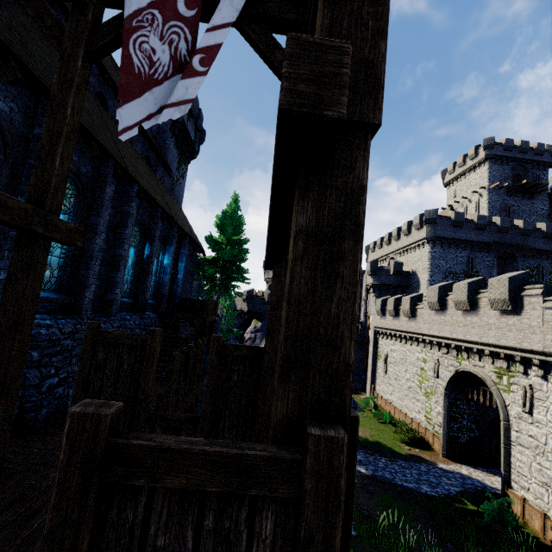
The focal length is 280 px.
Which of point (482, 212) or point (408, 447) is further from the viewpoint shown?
point (482, 212)

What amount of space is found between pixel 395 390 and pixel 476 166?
40254 millimetres

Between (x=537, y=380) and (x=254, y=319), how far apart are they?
32.2m

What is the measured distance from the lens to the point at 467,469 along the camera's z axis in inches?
718

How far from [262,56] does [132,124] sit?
252 cm

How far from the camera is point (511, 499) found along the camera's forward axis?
43.2 feet

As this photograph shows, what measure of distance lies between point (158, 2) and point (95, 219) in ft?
26.4

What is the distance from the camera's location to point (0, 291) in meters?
6.78

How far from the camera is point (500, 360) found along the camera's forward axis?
1603 cm

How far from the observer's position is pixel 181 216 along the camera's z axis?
22.2 metres

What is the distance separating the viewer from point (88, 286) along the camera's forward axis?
32.2 ft

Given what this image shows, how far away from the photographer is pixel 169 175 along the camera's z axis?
23.6m

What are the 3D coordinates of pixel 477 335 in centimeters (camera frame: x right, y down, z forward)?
(1263, 371, 1731)

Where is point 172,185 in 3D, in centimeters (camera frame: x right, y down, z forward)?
(-972, -843, 2581)

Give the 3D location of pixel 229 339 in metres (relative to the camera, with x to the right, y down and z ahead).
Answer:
(-3.69, 5.07, 22.09)

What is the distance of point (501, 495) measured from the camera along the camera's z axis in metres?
14.8

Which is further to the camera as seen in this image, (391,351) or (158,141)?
(391,351)

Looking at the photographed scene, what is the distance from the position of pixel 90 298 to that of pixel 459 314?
21512mm

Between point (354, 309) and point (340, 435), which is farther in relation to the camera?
point (354, 309)

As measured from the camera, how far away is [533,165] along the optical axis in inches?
1688

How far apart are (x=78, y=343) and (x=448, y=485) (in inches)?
815

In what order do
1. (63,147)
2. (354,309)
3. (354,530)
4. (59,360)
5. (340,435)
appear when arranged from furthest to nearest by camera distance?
(354,530), (59,360), (63,147), (354,309), (340,435)

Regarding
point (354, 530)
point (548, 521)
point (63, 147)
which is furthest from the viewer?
point (548, 521)
